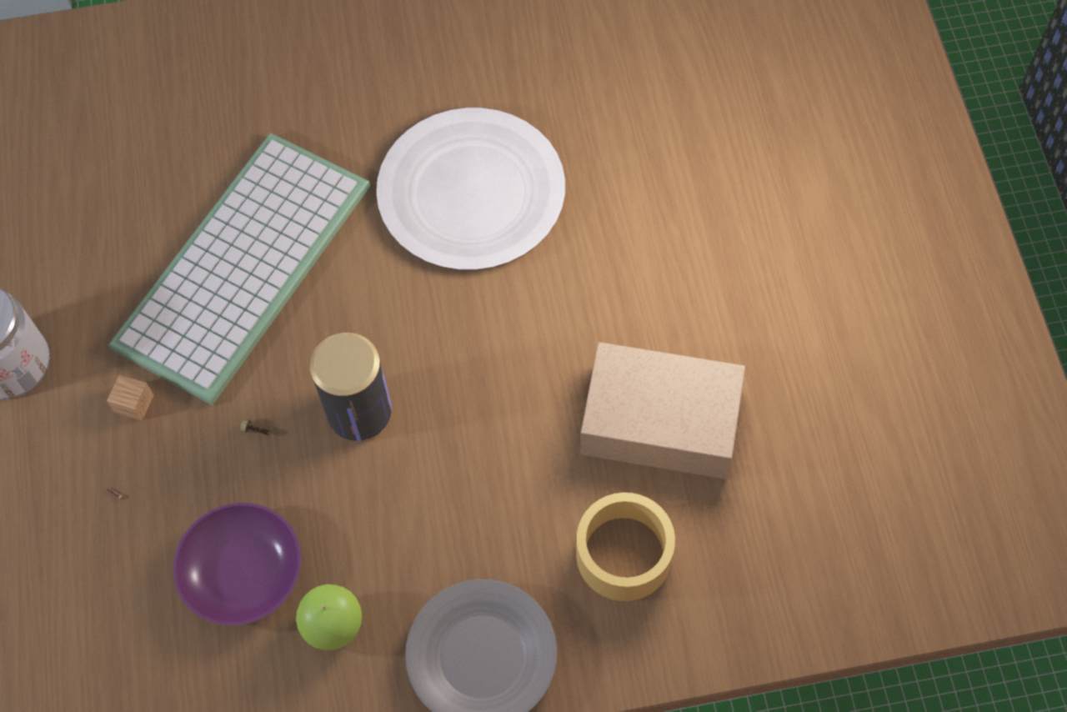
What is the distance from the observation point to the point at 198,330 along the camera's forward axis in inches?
62.32

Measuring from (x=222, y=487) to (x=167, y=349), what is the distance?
0.160 metres

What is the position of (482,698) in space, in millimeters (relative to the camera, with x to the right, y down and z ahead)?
(-48, 320, 1426)

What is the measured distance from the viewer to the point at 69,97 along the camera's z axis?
1.733 metres

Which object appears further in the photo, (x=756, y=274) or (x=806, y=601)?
(x=756, y=274)

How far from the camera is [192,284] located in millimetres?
1606

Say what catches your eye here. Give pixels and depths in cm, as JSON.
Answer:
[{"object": "bolt", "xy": [248, 426], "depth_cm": 154.3}, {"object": "plate", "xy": [481, 649], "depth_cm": 144.6}]

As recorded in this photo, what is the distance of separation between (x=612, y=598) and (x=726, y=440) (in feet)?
0.615

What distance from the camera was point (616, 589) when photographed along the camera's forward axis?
1.435 meters

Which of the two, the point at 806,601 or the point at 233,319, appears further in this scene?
the point at 233,319

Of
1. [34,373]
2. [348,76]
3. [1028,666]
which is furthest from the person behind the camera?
[1028,666]

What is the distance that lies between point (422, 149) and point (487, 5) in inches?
8.52

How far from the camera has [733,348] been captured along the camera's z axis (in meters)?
1.581

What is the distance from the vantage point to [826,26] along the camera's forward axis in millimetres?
1755

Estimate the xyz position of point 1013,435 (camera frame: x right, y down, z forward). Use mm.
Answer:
(482, 80, 1533)

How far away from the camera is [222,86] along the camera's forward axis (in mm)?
1736

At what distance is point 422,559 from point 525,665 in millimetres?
148

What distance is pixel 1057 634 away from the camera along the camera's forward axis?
1.463 m
